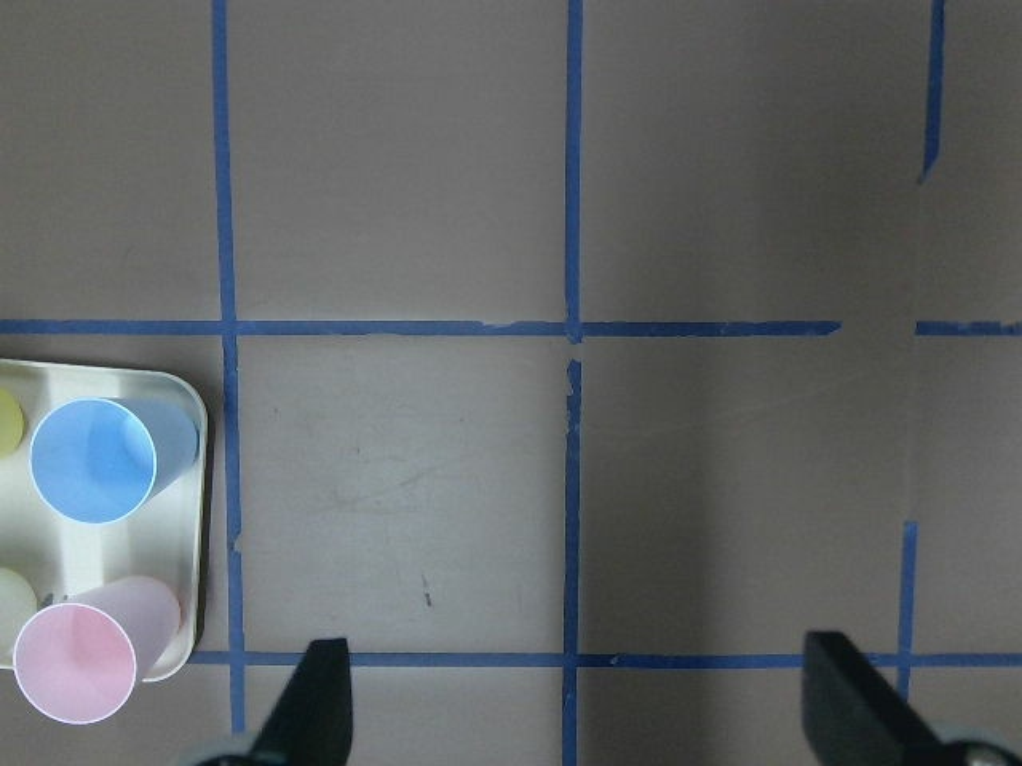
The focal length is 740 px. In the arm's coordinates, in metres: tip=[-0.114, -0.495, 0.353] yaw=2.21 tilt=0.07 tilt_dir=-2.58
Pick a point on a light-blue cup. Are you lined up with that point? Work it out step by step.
Light-blue cup: at (104, 454)
Where the gripper would land: (534, 445)
Gap right in the picture ≈ -0.290 m
Gap up in the picture ≈ 0.002 m
Picture right, in the arm's axes = (cos(yaw), sin(yaw)) = (cos(2.21), sin(2.21)) = (-0.597, 0.803)
Picture up, in the arm's axes = (-sin(yaw), cos(yaw)) = (-0.803, -0.597)
Move = gap right × picture right + gap up × picture up = -0.290 × (-0.597, 0.803) + 0.002 × (-0.803, -0.597) = (0.172, -0.234) m
Goal = tip + move = (-0.114, -0.495) + (0.172, -0.234) = (0.058, -0.729) m
Distance to move = √(0.172² + (-0.234)²) = 0.290 m
Lined up (within 0.02 m)? 0.290 ≥ 0.02, so no
